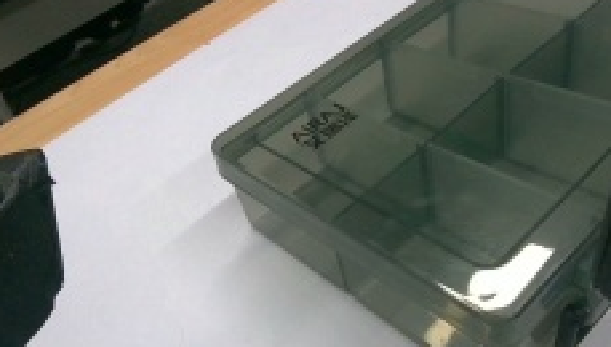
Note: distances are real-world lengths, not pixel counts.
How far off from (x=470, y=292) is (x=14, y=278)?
0.375 ft

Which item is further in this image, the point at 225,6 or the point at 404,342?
the point at 225,6

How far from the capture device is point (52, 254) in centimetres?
8.8

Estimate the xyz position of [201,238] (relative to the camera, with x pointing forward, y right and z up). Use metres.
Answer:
(0.259, -0.047, -0.030)

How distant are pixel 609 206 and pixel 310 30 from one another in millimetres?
318

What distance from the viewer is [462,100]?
0.828 feet

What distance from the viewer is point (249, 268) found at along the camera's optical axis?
0.238 meters

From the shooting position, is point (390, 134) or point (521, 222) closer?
point (521, 222)

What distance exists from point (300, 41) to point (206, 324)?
0.715 ft

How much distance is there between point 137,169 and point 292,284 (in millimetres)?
128

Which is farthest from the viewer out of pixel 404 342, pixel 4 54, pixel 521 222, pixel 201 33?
pixel 4 54

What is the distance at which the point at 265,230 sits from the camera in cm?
24.5

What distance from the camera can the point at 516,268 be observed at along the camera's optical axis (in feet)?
0.515

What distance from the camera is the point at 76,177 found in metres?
0.317

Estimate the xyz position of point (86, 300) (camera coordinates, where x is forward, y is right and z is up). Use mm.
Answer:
(243, -94, -54)

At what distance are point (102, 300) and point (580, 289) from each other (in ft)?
0.598

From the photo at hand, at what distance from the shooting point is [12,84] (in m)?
1.976

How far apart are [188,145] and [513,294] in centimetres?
21.0

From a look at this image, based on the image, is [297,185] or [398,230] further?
[297,185]

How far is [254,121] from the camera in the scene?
234mm

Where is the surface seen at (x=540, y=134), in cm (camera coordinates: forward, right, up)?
(23.2, 9.2, 1.5)

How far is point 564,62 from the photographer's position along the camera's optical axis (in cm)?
26.0

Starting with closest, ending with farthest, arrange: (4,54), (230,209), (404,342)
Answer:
1. (404,342)
2. (230,209)
3. (4,54)
